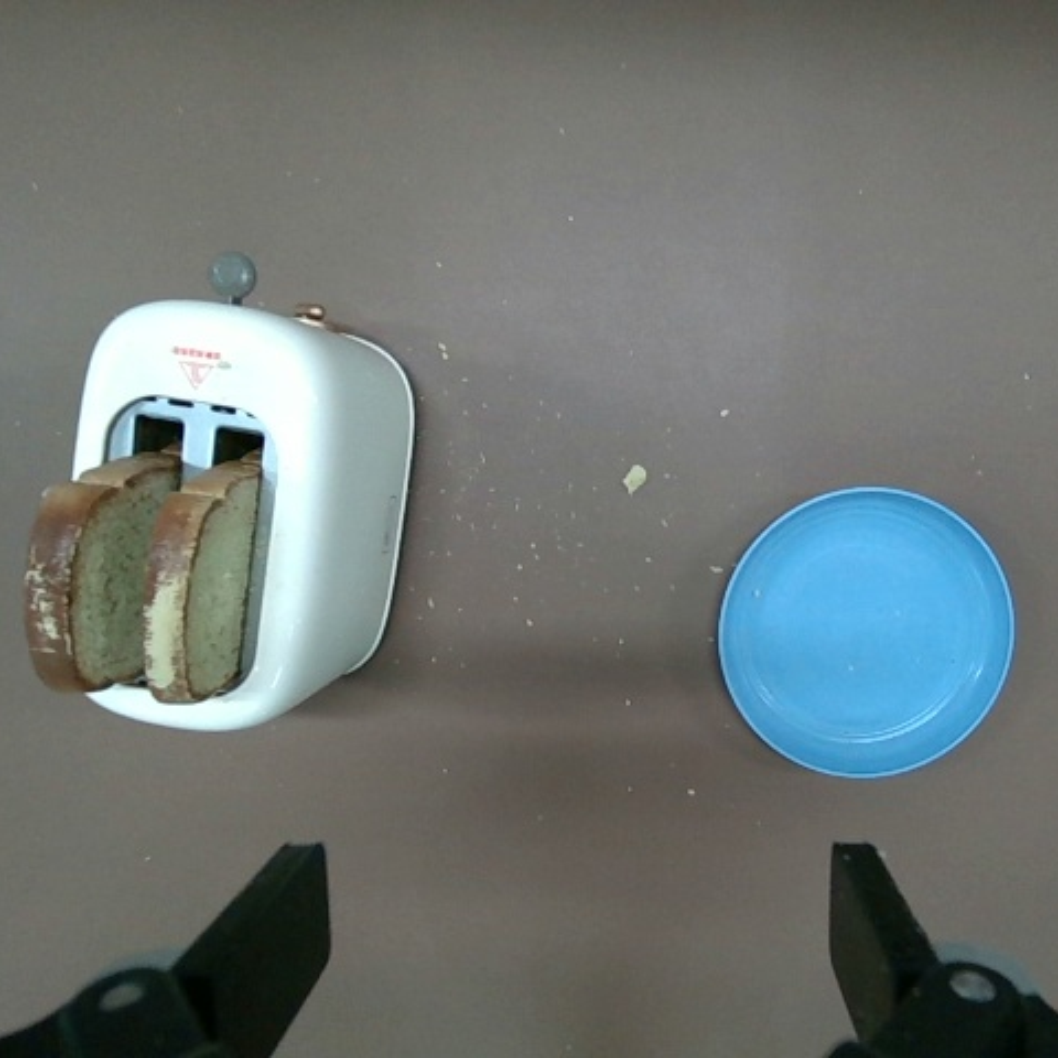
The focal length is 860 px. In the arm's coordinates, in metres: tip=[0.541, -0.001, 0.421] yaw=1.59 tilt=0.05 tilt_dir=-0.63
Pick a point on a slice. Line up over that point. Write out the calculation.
Slice: pixel (87, 563)
Spot straight below the gripper: (639, 550)
Error right in the image ≈ -0.236 m
Error up in the image ≈ 0.029 m
Image right, in the arm's axes = (cos(yaw), sin(yaw)) = (cos(1.59), sin(1.59)) = (-0.019, 1.000)
Image up, in the arm's axes = (-sin(yaw), cos(yaw)) = (-1.000, -0.019)
Move = error right × image right + error up × image up = -0.236 × (-0.019, 1.000) + 0.029 × (-1.000, -0.019) = (-0.025, -0.237) m
Target = tip + move = (0.541, -0.001) + (-0.025, -0.237) = (0.516, -0.238) m
Length of the move = √((-0.025)² + (-0.237)²) = 0.238 m
Lined up before the move (within 0.02 m)? 0.238 ≥ 0.02, so no
